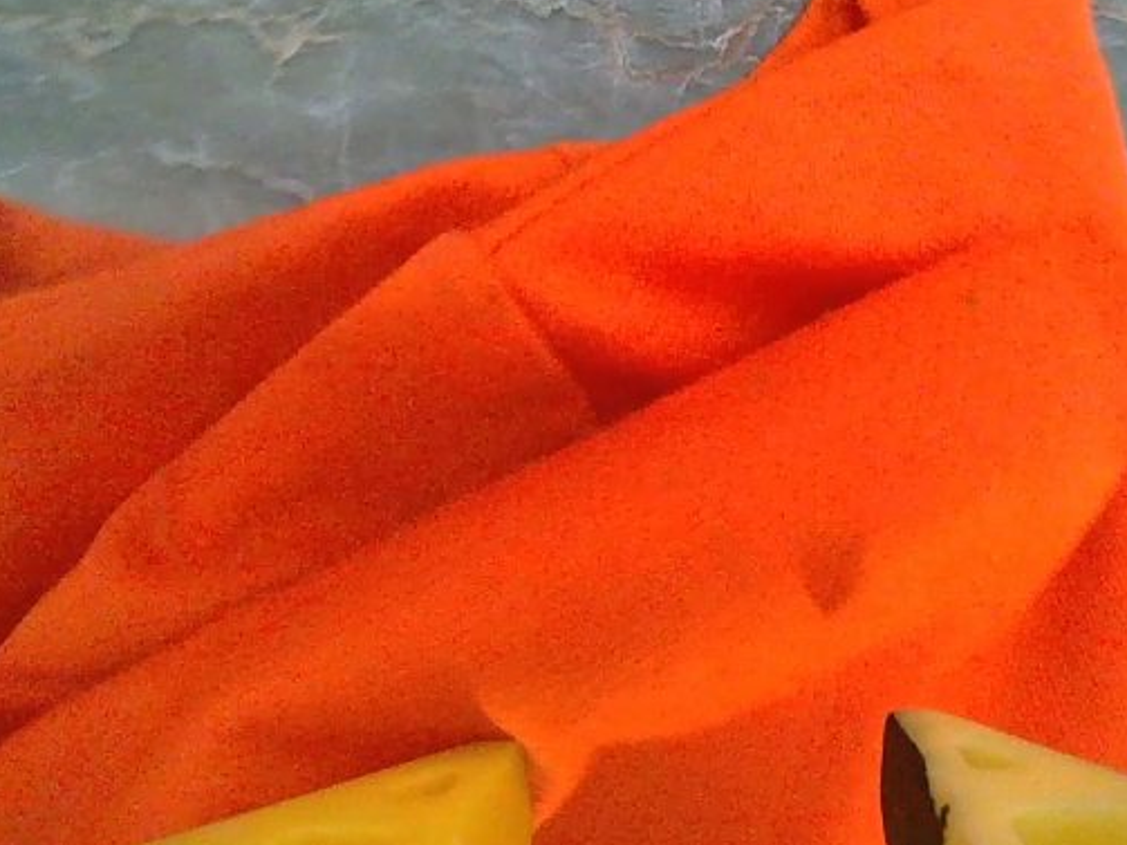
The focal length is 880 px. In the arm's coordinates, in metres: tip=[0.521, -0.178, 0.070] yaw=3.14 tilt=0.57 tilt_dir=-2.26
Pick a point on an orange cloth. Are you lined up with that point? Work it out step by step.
Orange cloth: at (700, 442)
Going straight down, the gripper lands at: (588, 645)
Gap right in the picture ≈ 0.006 m
Gap up in the picture ≈ 0.033 m
Picture right, in the arm's axes = (cos(yaw), sin(yaw)) = (cos(3.14), sin(3.14)) = (-1.000, 0.002)
Picture up, in the arm's axes = (-sin(yaw), cos(yaw)) = (-0.002, -1.000)
Move = gap right · picture right + gap up · picture up = 0.006 · (-1.000, 0.002) + 0.033 · (-0.002, -1.000) = (-0.006, -0.033) m
New position = tip + move = (0.521, -0.178) + (-0.006, -0.033) = (0.515, -0.211) m
Distance to move = √((-0.006)² + (-0.033)²) = 0.034 m
Lined up (within 0.02 m)? 0.034 ≥ 0.02, so no
